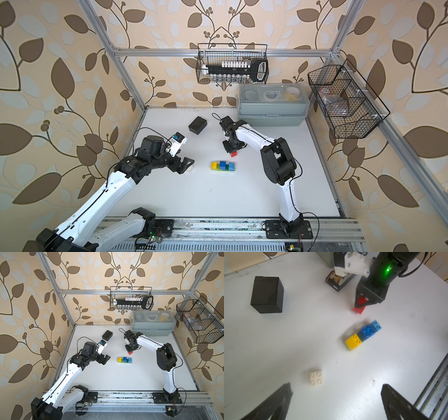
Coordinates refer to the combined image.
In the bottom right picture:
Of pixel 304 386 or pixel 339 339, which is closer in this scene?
pixel 304 386

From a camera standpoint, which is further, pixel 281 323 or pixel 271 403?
pixel 281 323

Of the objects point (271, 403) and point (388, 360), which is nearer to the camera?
point (271, 403)

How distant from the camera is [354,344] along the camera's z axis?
26.7 centimetres

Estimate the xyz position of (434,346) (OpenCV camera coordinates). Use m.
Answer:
(0.356, 0.035, 0.339)

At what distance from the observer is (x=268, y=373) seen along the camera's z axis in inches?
10.09

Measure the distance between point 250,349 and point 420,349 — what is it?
54.5cm

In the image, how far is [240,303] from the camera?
310mm

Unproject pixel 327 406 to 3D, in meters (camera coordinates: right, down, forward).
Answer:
(-0.023, 0.172, 0.248)

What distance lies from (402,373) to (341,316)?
26.1cm

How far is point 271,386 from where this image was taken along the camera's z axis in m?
0.247

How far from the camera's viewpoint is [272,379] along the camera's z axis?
0.828ft

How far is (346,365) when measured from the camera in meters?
0.284

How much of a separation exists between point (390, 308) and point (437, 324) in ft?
0.649

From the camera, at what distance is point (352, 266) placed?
0.232 m

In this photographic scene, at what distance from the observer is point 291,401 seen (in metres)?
0.242

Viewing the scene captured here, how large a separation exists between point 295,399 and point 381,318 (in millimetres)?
365
